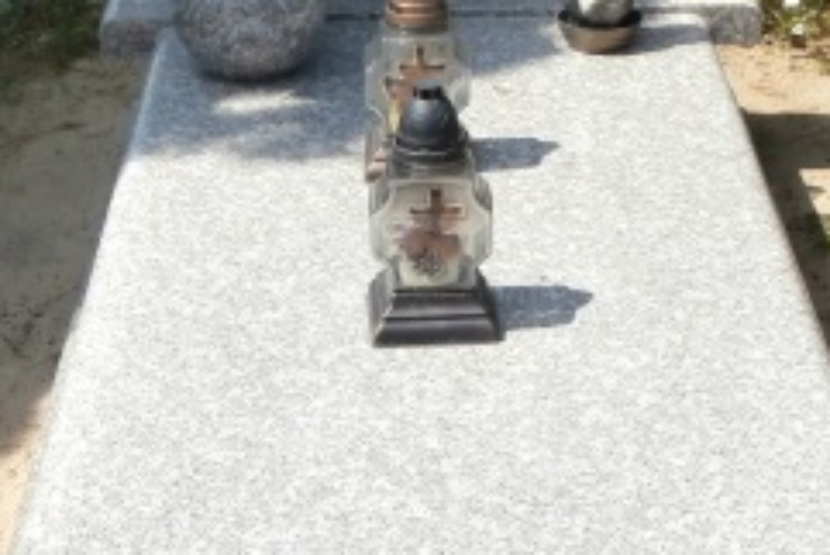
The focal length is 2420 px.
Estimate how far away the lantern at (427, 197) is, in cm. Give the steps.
Opposite edges: (425, 82), (435, 344)
Real size ≈ 29.3 cm
Size in the image = sqrt((435 - 425)^2 + (344 - 82)^2) = 262 px
Distance from the camera = focal length * real size / size in the image = 2420 * 29.3 / 262 = 270.6 cm
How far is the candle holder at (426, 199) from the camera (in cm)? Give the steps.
Opposite edges: (426, 82), (436, 344)
Real size ≈ 29.3 cm
Size in the image = sqrt((436 - 426)^2 + (344 - 82)^2) = 262 px
Distance from the camera = focal length * real size / size in the image = 2420 * 29.3 / 262 = 270.6 cm
